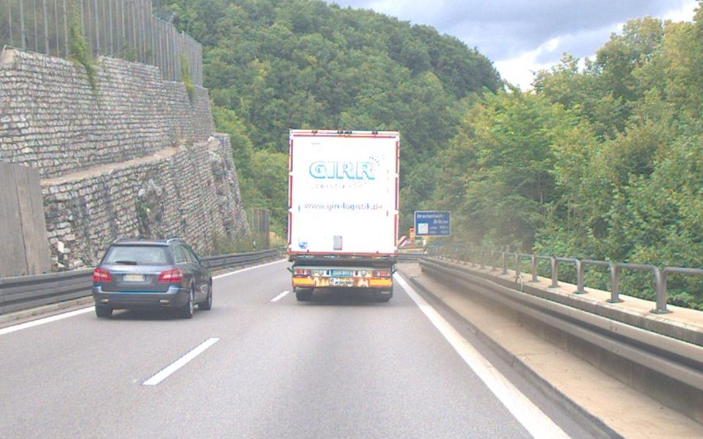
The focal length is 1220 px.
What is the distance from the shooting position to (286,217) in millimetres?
27185

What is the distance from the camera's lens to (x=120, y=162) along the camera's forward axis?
43.1 meters

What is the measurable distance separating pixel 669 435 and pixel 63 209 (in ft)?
80.7

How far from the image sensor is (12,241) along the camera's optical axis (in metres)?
25.3

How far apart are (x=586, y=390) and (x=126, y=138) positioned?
36129 millimetres

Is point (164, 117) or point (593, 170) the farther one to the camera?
point (164, 117)

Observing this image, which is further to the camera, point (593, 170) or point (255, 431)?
point (593, 170)

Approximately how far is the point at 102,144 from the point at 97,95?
211 centimetres

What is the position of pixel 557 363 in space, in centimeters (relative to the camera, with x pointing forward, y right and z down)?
(1388, 235, 156)

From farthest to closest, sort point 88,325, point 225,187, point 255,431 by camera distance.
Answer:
point 225,187 → point 88,325 → point 255,431

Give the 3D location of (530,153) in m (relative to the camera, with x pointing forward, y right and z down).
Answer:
(50.15, 7.33, -2.60)

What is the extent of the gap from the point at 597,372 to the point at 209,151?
61.9m

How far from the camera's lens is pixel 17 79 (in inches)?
1251

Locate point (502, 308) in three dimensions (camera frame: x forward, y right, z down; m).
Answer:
(23.05, 2.85, 1.61)

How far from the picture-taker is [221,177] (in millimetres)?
72313

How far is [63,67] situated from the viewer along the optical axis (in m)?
37.6

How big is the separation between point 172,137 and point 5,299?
36.2 meters

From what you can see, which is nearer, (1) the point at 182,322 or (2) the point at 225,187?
(1) the point at 182,322

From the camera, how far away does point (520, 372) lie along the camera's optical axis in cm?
1433

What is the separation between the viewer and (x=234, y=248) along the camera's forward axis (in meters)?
66.1

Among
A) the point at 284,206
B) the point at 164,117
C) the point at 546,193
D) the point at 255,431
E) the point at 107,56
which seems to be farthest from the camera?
the point at 164,117

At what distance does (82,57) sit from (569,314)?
28659 mm

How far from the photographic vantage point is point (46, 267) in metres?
27.7
